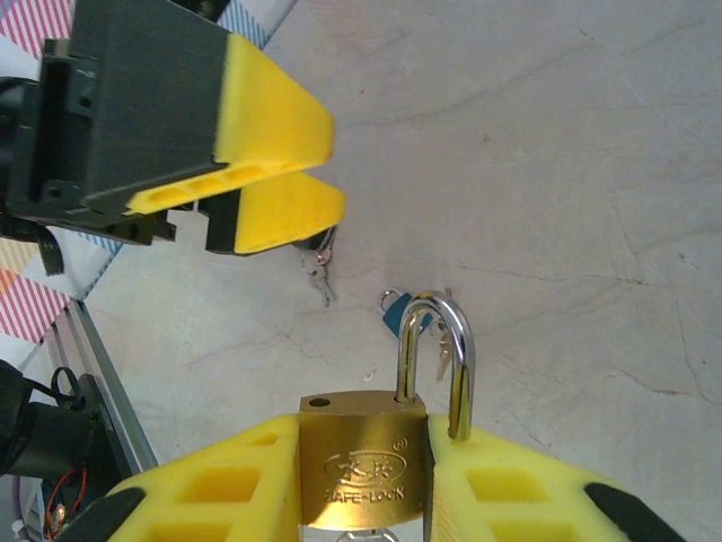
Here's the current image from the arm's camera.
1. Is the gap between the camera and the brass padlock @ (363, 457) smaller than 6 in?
yep
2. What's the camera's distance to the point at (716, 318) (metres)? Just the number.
0.191
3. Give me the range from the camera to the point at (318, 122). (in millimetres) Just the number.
130
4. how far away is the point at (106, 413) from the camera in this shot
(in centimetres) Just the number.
44.5
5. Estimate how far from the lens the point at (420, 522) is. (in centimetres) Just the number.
22.1
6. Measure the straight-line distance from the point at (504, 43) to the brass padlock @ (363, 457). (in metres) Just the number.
0.372
